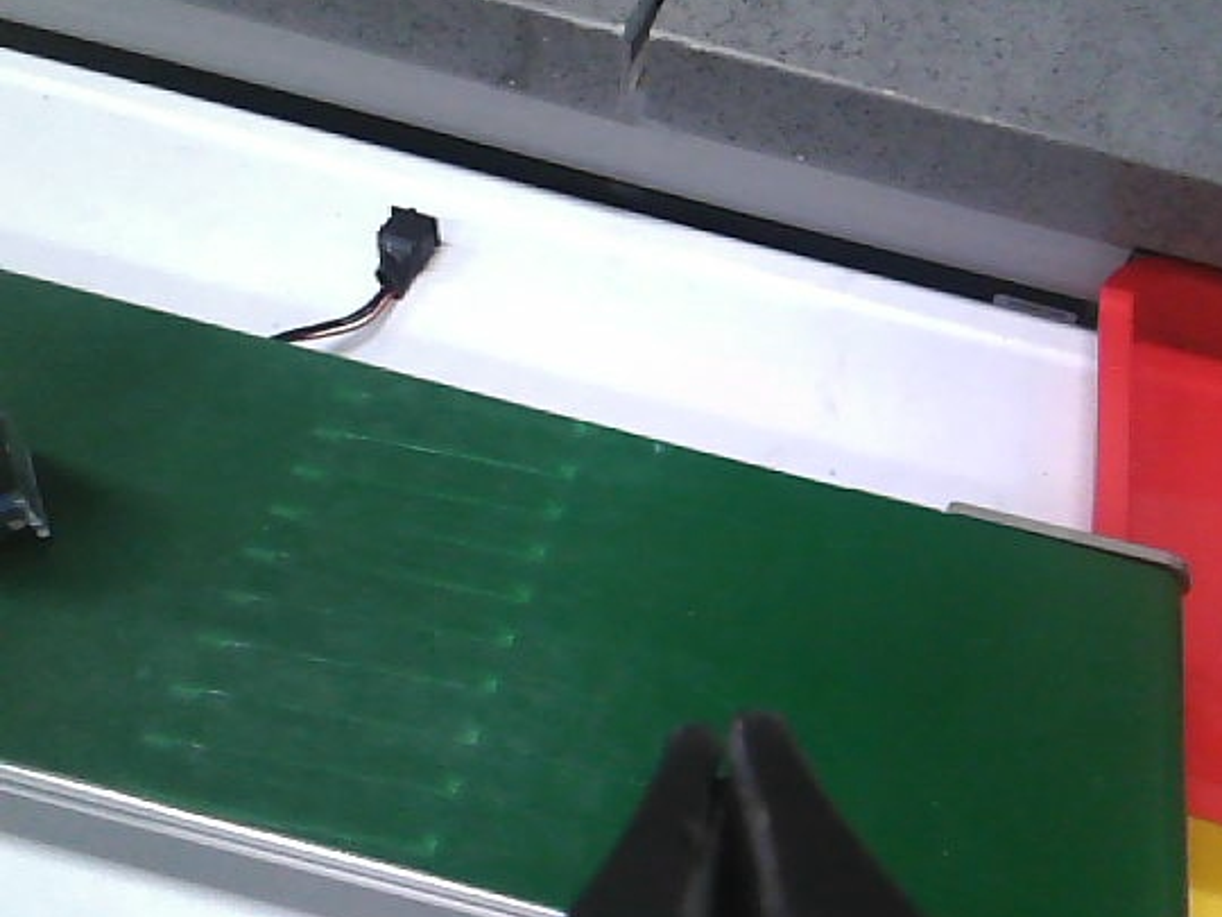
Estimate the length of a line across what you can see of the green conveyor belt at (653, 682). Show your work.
Physical span ≈ 32.1 cm
Edge pixels: (52, 521), (1182, 825)
Span in pixels = sqrt((1182 - 52)^2 + (825 - 521)^2) = 1170 px
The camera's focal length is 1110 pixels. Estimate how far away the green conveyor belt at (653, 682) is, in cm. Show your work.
Distance from the camera = focal length * physical span / span in pixels = 1110 * 32.1 / 1170 = 30.5 cm
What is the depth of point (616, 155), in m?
0.497
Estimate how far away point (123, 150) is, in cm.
49.6
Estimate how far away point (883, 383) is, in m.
0.473
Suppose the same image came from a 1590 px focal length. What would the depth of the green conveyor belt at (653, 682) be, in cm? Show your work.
Distance from the camera = focal length * physical span / span in pixels = 1590 * 32.1 / 1170 = 43.6 cm
